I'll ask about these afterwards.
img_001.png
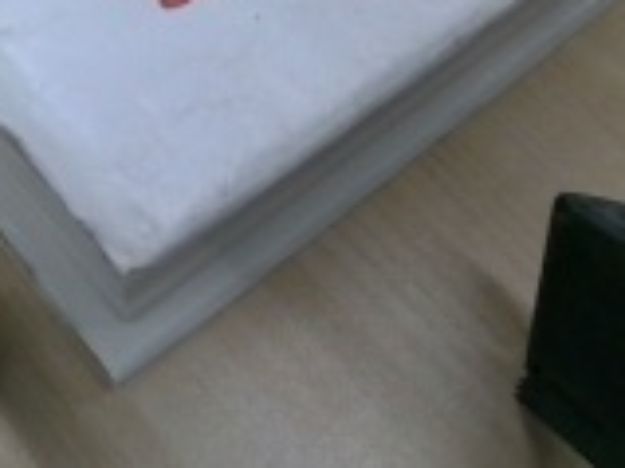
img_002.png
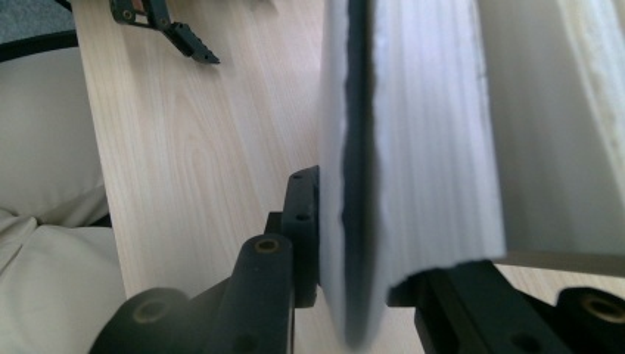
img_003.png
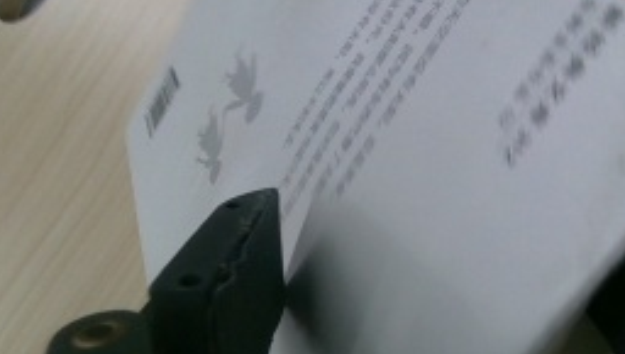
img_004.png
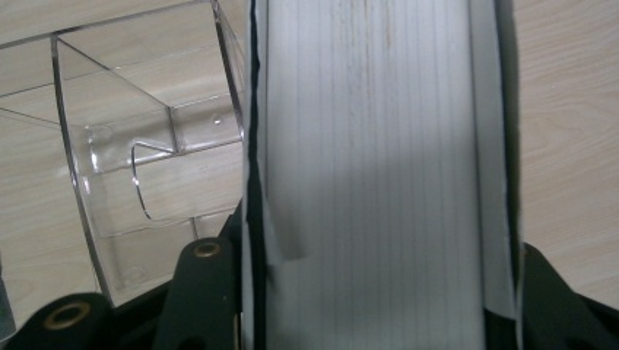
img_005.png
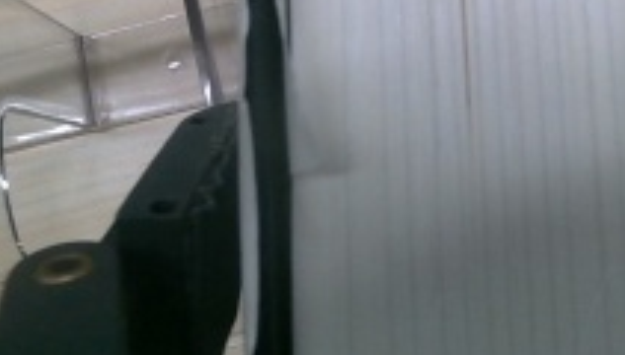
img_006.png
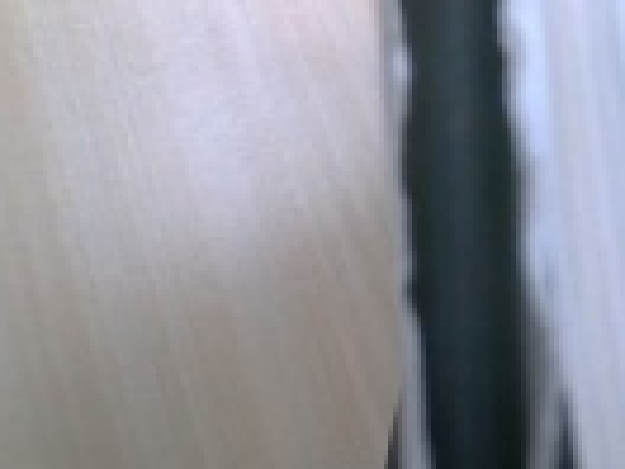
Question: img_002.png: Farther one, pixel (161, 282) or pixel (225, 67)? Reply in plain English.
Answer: Pixel (225, 67) is further.

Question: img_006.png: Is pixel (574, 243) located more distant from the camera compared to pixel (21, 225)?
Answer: no

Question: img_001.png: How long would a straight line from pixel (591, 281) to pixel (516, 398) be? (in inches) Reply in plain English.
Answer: Looks like 1.1 inches.

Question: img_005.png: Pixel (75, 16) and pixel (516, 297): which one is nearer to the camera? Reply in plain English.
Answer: Pretty sure it's pixel (516, 297).

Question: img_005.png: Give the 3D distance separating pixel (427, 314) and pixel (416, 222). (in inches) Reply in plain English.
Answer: roughly 0.4 inches

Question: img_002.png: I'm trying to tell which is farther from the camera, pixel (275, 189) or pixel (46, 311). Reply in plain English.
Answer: Pixel (46, 311) is the more distant one.

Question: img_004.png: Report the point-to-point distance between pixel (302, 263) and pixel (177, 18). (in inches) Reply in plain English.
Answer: The distance is about 5.5 inches.

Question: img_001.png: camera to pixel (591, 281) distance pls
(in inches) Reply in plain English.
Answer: Approximately 3.5 inches.

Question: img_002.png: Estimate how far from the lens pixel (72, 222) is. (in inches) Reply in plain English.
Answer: Pixel (72, 222) sits about 14.9 inches away.

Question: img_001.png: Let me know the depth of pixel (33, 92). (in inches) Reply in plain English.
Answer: 2.8 inches, roughly.

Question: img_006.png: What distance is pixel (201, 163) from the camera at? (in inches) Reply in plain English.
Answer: It's roughly 9.7 inches from the lens.

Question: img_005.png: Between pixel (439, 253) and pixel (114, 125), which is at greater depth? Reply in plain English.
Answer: Pixel (114, 125) is more distant.

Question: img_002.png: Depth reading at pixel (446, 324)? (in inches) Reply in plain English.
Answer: Somewhere near 2.6 inches.

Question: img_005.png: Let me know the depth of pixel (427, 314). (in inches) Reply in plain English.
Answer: Roughly 2.7 inches from the viewpoint.

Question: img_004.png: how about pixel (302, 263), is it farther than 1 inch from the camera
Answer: yes

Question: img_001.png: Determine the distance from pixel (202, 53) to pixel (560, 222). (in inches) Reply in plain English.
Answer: My estimate is 1.6 inches.

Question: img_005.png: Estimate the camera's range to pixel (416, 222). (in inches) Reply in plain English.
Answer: I'd estimate 2.7 inches.

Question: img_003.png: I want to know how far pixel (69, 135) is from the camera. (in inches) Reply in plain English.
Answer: Roughly 12.5 inches from the viewpoint.

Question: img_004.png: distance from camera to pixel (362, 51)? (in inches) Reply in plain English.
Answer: The camera is 2.7 inches from pixel (362, 51).

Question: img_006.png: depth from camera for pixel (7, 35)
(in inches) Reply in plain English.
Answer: I'd say 9.7 inches.

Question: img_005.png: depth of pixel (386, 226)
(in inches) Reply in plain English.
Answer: 2.7 inches, roughly.

